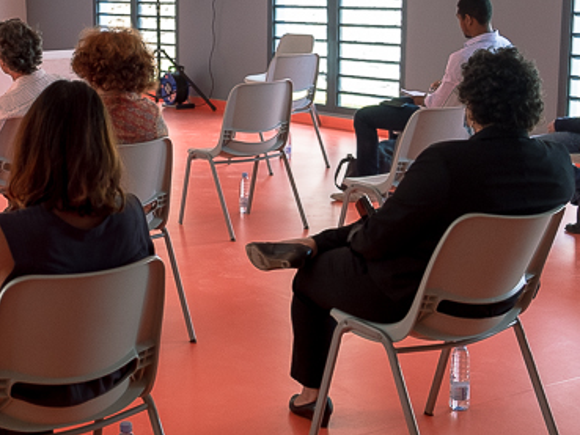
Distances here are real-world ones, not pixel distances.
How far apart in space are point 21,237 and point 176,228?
13.5ft

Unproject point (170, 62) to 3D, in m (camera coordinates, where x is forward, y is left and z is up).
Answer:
(12.97, 1.41, 1.84)

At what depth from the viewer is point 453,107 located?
5.85 m

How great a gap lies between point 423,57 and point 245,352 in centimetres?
640

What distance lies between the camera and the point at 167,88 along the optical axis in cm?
1263

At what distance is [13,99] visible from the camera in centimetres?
504

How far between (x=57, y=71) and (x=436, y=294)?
668 cm

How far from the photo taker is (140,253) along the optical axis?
2.73 m

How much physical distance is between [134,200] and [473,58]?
1218mm

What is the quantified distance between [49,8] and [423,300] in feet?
41.0

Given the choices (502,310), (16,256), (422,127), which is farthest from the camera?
(422,127)

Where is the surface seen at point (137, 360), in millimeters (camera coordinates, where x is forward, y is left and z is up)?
(2701, 376, -354)

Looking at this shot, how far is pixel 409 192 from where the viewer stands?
3.18 m

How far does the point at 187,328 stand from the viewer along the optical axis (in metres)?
4.67

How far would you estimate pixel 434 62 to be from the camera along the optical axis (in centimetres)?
1027

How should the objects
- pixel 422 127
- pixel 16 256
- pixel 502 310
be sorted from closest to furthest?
pixel 16 256
pixel 502 310
pixel 422 127

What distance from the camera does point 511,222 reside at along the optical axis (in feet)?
10.2

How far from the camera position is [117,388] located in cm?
265

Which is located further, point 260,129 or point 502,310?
point 260,129

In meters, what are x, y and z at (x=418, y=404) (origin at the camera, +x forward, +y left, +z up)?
(3.98, -0.44, -0.66)

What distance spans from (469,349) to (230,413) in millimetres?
1177
